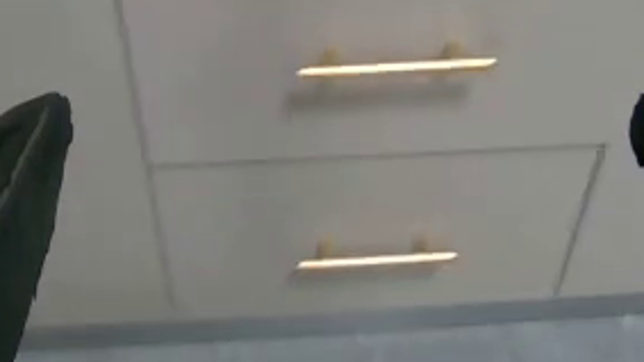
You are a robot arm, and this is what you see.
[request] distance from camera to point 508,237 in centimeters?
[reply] 72.7 cm
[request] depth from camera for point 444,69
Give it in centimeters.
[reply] 57.0 cm
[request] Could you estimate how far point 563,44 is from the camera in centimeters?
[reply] 57.7 cm
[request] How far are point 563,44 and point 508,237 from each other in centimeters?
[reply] 22.0 cm
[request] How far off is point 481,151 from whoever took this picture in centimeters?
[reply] 64.6 cm
